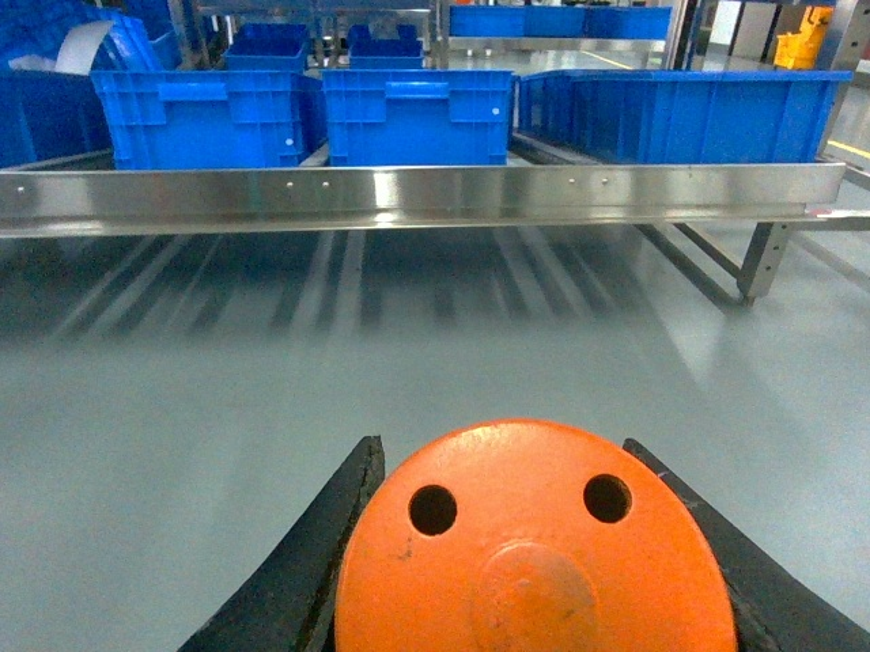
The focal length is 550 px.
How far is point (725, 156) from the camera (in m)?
0.966
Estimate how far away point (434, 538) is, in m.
0.066
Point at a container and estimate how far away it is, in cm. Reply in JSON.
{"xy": [390, 116], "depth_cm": 90.5}
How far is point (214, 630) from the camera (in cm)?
6.1
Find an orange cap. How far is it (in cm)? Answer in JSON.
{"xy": [521, 535], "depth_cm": 6.4}
